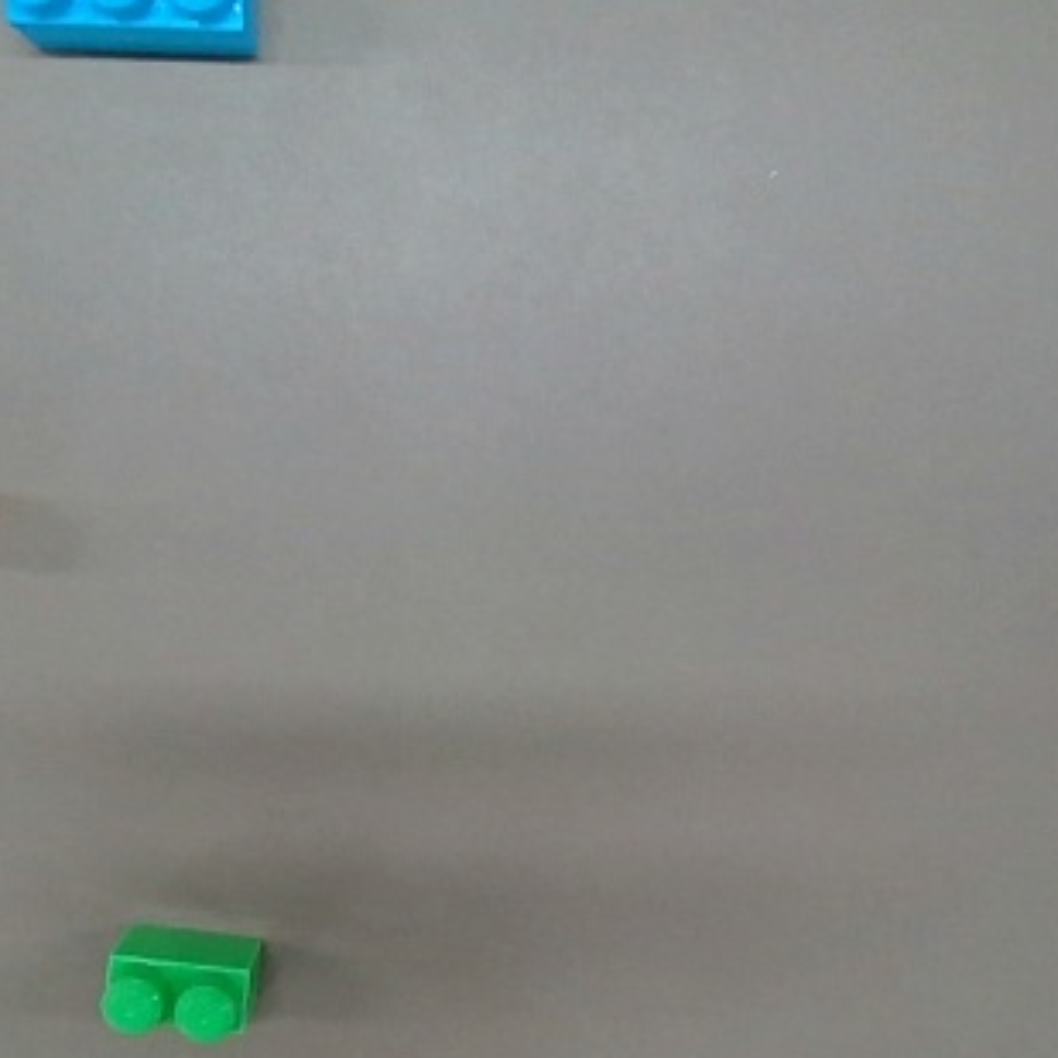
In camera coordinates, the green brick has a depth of 59 cm.
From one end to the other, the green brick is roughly 7 cm.
